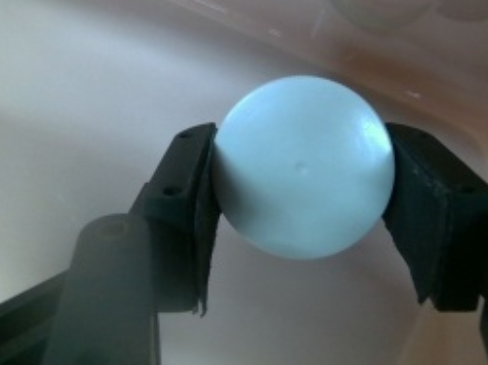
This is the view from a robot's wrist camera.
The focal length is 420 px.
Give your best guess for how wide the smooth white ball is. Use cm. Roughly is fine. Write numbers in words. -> four centimetres
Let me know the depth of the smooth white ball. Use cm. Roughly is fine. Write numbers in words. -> nine centimetres
